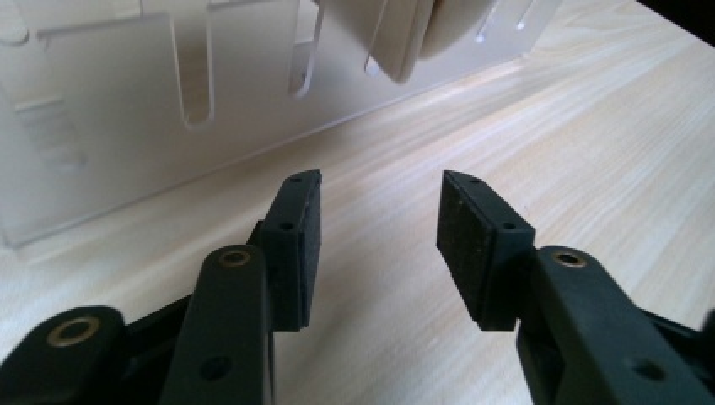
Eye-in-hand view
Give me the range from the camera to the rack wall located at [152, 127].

around 0.11m

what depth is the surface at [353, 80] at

around 0.16m

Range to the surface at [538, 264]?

around 0.07m

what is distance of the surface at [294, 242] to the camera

around 0.08m

